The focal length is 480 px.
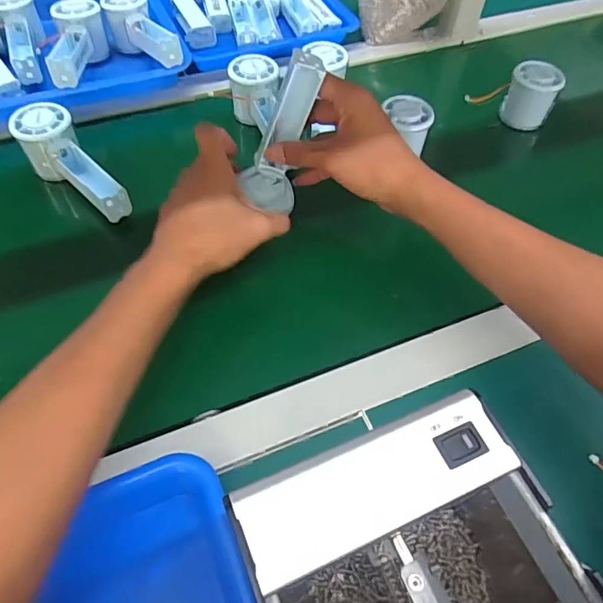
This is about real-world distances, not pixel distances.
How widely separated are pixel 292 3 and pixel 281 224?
1.519ft

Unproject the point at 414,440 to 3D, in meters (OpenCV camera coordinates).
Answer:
(0.050, 0.062, 0.213)

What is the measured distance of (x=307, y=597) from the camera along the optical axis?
0.253 meters

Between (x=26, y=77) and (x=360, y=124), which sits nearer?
(x=360, y=124)

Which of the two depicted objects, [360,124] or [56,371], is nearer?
[56,371]

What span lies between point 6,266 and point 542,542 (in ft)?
3.774

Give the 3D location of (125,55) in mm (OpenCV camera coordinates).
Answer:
(-235, -328, 641)

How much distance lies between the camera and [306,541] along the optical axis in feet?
0.630

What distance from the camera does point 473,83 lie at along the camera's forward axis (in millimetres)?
721

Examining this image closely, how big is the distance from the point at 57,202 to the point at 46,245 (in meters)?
0.639

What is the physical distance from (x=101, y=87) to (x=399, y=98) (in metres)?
0.339

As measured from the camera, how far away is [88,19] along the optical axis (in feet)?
1.906

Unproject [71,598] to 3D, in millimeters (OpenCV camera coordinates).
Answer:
(-139, 180, 291)

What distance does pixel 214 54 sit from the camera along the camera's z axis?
2.078 ft

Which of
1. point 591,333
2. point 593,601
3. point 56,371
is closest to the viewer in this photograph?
point 593,601

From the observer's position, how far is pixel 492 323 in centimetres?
41.0

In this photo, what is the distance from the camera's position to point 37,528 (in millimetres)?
238

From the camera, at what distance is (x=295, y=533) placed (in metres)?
0.194

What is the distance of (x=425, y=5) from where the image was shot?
654mm

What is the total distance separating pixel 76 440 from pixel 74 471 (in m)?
0.017

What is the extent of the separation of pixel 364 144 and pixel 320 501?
10.96 inches

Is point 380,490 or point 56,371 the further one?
point 56,371

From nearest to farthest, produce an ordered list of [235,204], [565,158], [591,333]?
1. [591,333]
2. [235,204]
3. [565,158]
